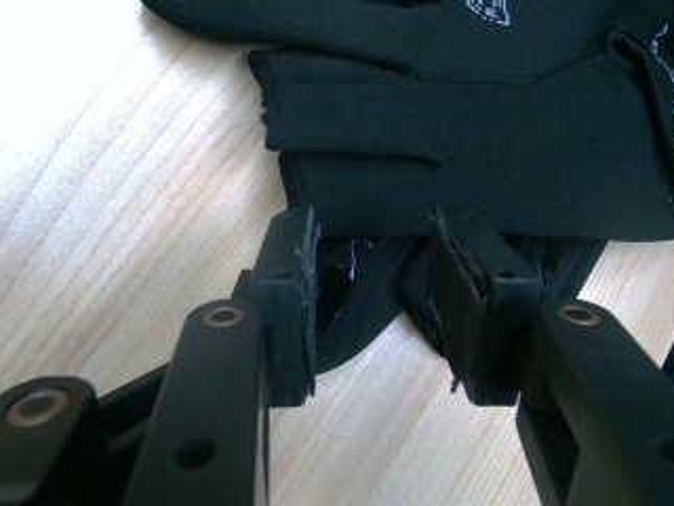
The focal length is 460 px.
does the spot at (55, 51) exceed 5.1 cm in distance from the camera
(Y/N)

Y

whats closer to the camera the spot at (247, 180) or the spot at (281, 220)

the spot at (281, 220)

How far into the scene is the spot at (186, 104), counting from the camera?

~12.9 cm

